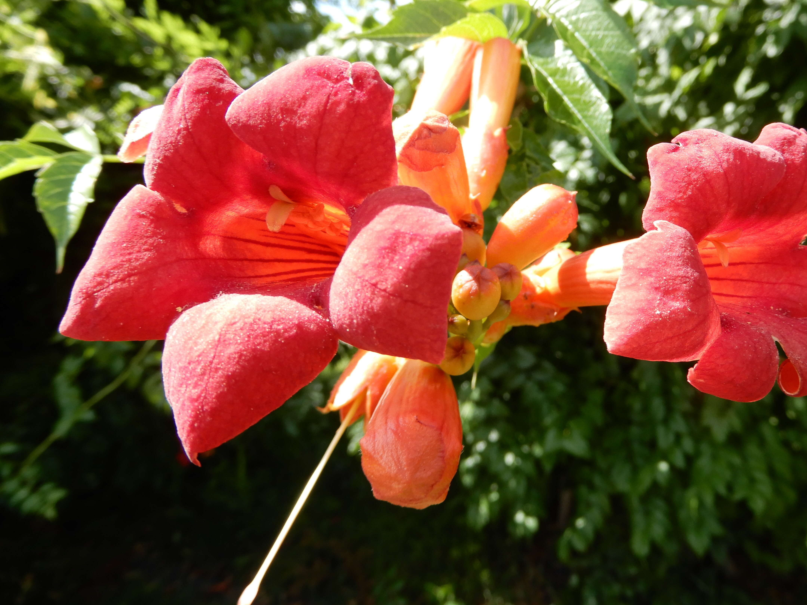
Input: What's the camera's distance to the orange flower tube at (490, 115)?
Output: It's roughly 18.5 centimeters from the lens.
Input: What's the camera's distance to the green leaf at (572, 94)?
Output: It's roughly 17.8 centimeters from the lens.
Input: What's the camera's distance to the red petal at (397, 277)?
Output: It's roughly 11.2 centimeters from the lens.
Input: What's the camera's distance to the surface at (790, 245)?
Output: It's roughly 16.2 centimeters from the lens.
